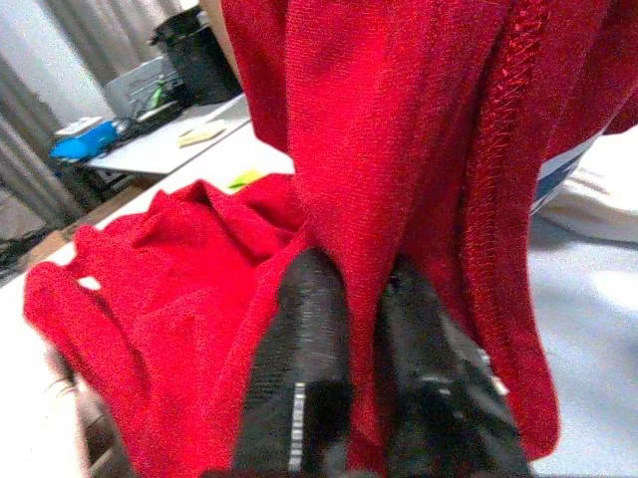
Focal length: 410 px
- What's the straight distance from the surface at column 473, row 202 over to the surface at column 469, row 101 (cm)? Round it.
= 2
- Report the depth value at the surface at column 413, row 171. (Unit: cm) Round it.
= 7
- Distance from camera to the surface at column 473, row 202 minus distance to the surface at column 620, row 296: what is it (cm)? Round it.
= -10
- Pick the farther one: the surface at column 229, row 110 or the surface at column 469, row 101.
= surface at column 229, row 110
